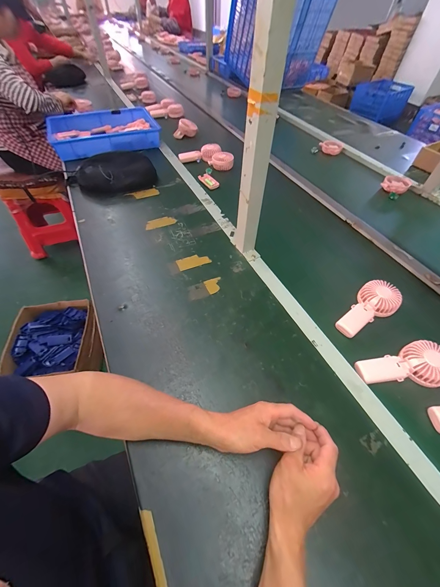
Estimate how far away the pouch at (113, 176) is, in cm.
85.2
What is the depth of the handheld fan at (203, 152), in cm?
104.4
